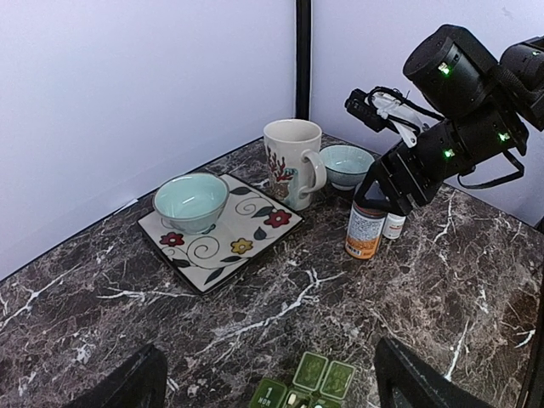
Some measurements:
So in this shot, is the mug right or left of the small white bottle?
Left

Determine whether a 50 centimetres forward translation of the gripper leaves the fingertips short of the point level with the mug. Write 1 for yes and 0 for no.
0

